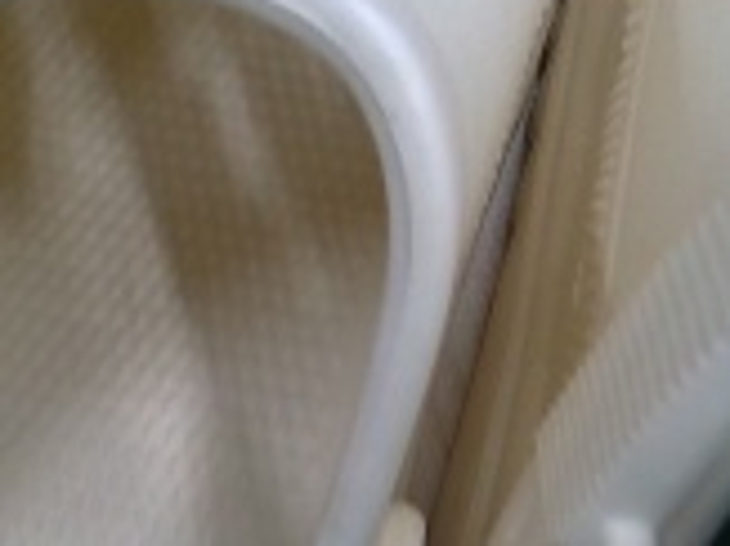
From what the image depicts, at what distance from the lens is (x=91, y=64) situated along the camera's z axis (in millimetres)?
153

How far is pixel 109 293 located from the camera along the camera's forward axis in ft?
0.469

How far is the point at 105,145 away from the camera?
15.0 centimetres

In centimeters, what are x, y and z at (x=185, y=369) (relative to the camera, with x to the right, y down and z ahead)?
(-2.6, 1.4, 14.0)

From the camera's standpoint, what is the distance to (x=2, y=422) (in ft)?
0.443

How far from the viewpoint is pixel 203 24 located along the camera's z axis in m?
0.156

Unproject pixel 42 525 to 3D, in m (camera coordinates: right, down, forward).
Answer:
(-0.046, 0.036, 0.132)

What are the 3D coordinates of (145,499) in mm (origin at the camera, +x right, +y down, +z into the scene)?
(-31, 32, 134)

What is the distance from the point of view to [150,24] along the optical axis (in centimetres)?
15.5

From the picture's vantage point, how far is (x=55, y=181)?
0.484ft

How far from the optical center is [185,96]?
0.152 meters

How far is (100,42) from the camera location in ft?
0.506
